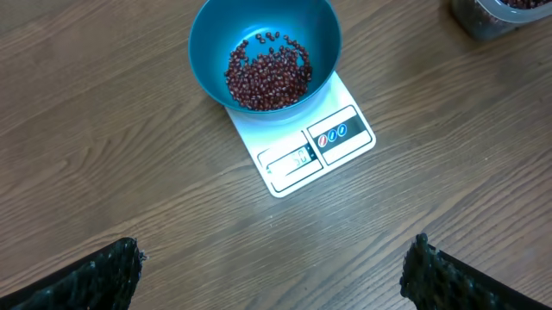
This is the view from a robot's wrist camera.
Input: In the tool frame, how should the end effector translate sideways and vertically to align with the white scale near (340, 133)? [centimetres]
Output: Move 8.1 centimetres to the right and 6.2 centimetres down.
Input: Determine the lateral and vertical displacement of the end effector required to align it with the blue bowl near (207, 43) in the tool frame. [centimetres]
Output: The sideways and vertical offset from the gripper's axis to the blue bowl near (207, 43) is 8.5 centimetres to the left and 4.6 centimetres up.
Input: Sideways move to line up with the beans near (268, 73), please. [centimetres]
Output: Looks like 1.1 centimetres to the left.
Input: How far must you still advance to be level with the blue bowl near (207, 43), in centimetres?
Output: Around 29.2 centimetres to go.
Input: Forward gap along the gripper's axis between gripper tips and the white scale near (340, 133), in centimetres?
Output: 26.6 centimetres more.
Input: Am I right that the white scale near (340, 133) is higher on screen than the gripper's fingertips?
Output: Yes.
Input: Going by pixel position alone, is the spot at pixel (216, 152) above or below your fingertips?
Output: In the photo, the spot at pixel (216, 152) is above the fingertips.
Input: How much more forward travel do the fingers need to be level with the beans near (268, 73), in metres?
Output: Around 0.296 metres forward.
